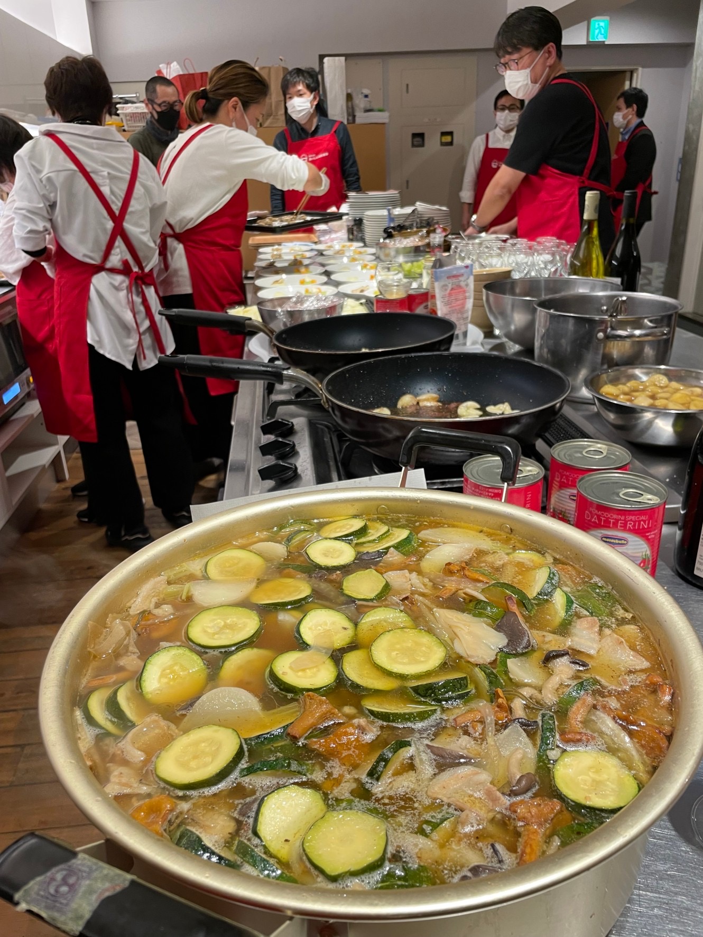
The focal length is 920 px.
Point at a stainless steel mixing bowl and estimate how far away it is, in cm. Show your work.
Location: (524, 299)
Edge pixels: (488, 317), (615, 283)
Size in pixels = sqrt((615 - 488)**2 + (317 - 283)**2) = 131 px
True size ~ 23.2 cm
Distance = focal length * true size / size in pixels = 920 * 23.2 / 131 = 162.9 cm
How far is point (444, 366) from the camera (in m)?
1.417
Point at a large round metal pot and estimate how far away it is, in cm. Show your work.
Location: (603, 334)
Edge pixels: (534, 343), (675, 322)
Size in pixels = sqrt((675 - 534)**2 + (343 - 322)**2) = 143 px
True size ~ 21.6 cm
Distance = focal length * true size / size in pixels = 920 * 21.6 / 143 = 139.0 cm
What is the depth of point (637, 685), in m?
0.840
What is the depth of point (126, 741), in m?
0.809
